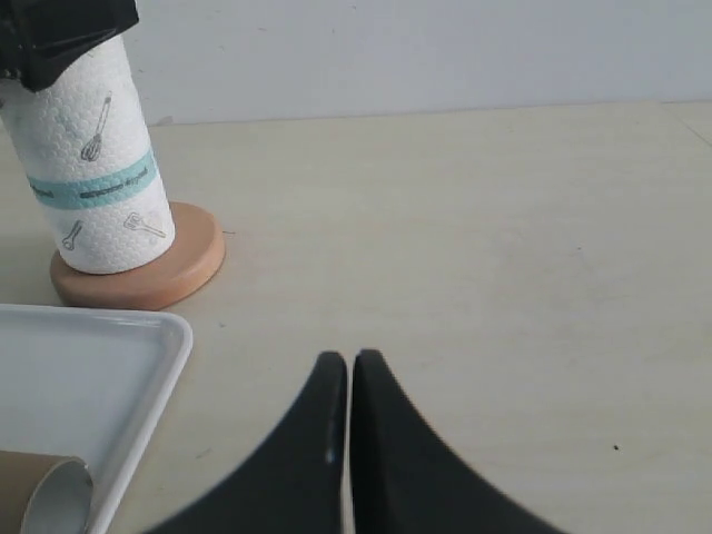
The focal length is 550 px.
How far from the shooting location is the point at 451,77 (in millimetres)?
635

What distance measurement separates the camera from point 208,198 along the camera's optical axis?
1.718 ft

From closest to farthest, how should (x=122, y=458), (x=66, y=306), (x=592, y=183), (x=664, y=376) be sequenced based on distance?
(x=122, y=458) → (x=664, y=376) → (x=66, y=306) → (x=592, y=183)

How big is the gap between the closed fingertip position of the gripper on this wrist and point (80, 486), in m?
0.210

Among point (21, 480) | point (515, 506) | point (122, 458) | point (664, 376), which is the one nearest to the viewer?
point (515, 506)

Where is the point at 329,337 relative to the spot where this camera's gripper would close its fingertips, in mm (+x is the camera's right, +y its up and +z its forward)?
(-16, -30, 244)

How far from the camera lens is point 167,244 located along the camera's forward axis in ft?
1.371

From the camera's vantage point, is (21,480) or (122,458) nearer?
(21,480)

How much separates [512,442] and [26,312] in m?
0.337

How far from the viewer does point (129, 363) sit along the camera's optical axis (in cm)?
35.4

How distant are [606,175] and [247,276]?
34.7 centimetres

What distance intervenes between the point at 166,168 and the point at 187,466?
14.29 inches

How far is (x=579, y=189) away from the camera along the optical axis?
0.503 metres

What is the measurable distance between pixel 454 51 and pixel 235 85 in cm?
25.3

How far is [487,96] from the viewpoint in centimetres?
65.0

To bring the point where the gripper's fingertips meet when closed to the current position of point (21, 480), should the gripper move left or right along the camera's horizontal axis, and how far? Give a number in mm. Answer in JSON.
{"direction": "left", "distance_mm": 136}

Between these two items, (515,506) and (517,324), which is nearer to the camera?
(515,506)

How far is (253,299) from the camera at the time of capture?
15.73 inches

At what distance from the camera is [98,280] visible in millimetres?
395

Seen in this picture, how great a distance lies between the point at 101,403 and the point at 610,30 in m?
0.605

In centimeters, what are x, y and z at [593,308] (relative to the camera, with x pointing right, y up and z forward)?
(16.2, -4.4, 37.5)

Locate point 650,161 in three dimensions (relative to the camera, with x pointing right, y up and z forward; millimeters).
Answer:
(287, 80, 537)

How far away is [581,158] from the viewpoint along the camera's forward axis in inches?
21.66

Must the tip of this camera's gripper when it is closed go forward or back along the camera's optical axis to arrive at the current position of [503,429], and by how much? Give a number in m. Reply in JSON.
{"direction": "forward", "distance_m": 0.181}

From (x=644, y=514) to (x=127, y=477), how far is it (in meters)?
0.253

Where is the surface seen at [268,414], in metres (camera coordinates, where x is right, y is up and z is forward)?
(-0.050, -0.098, 0.317)

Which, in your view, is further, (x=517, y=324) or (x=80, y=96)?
(x=517, y=324)
